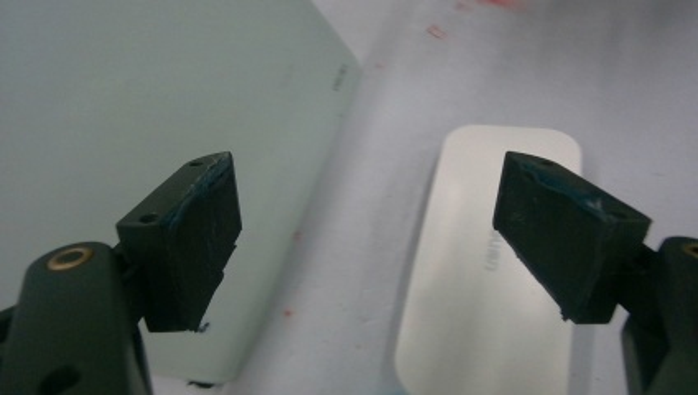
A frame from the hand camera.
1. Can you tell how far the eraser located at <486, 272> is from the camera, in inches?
Roughly 6.6in.
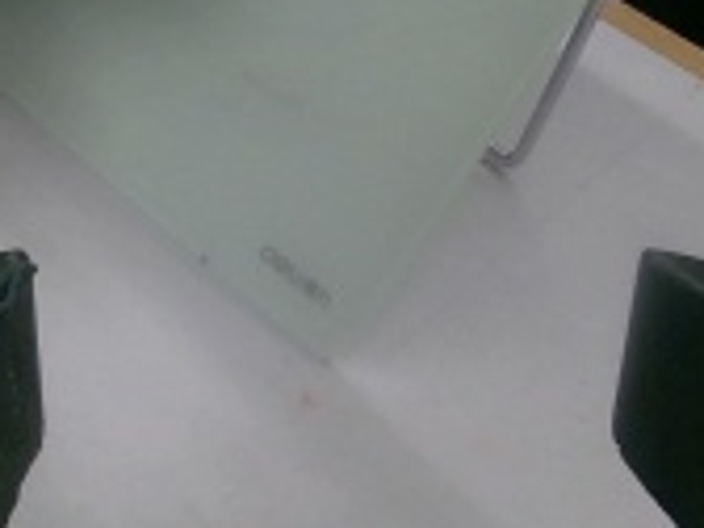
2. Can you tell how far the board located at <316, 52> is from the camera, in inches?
Roughly 8.5in.
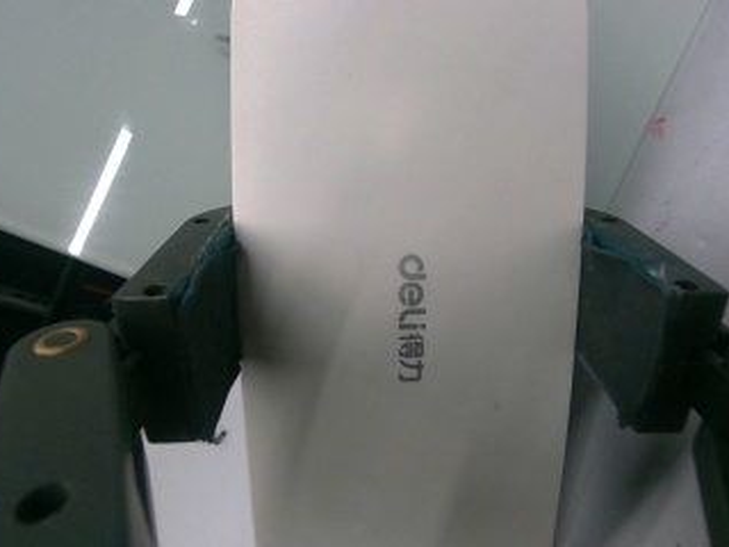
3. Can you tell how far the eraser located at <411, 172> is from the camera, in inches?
Roughly 3.1in.
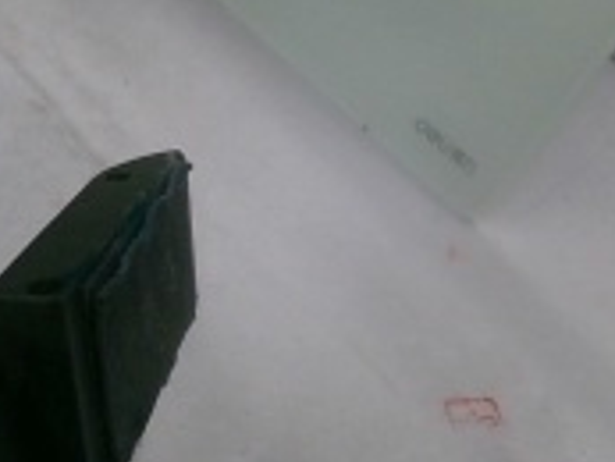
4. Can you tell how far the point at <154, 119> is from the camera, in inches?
Roughly 8.4in.
